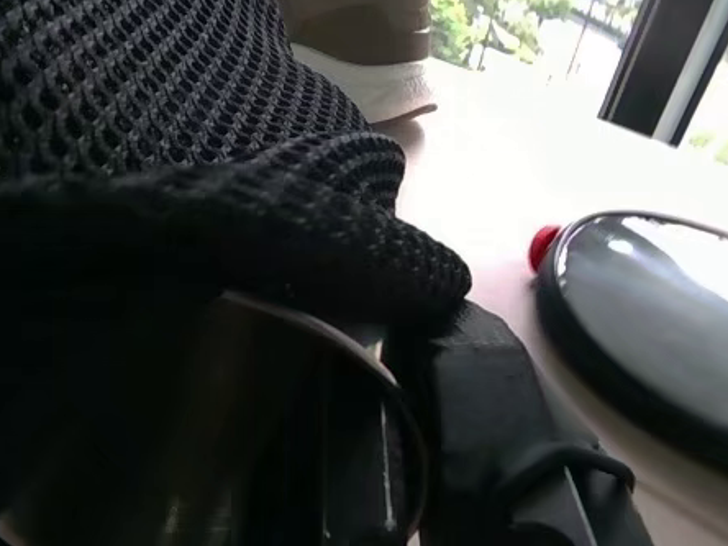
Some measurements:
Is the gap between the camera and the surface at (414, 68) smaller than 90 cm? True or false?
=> true
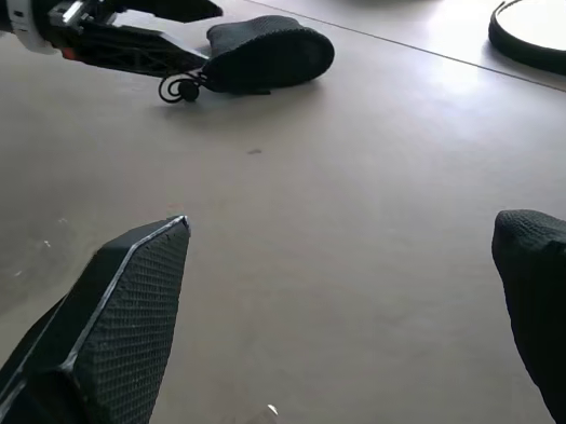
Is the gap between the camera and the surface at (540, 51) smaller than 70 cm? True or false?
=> true
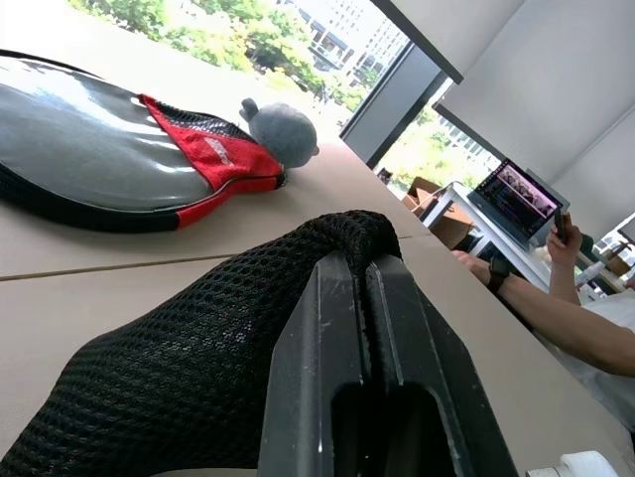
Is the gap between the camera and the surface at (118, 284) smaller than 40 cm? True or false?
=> true
